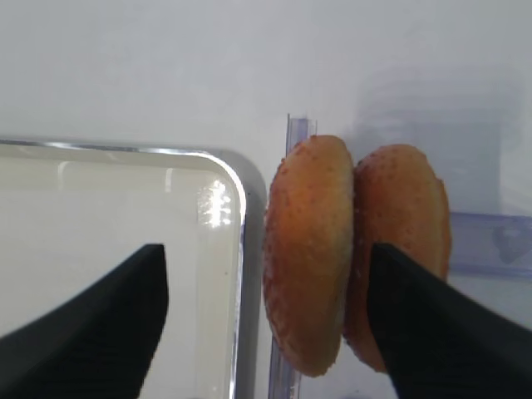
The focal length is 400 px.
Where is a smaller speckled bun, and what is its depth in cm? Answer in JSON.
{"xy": [309, 214], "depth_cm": 12.7}
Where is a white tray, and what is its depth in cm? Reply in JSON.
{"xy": [81, 205], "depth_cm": 25.3}
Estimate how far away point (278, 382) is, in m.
0.242
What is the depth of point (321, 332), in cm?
12.6
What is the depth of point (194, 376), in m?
0.248
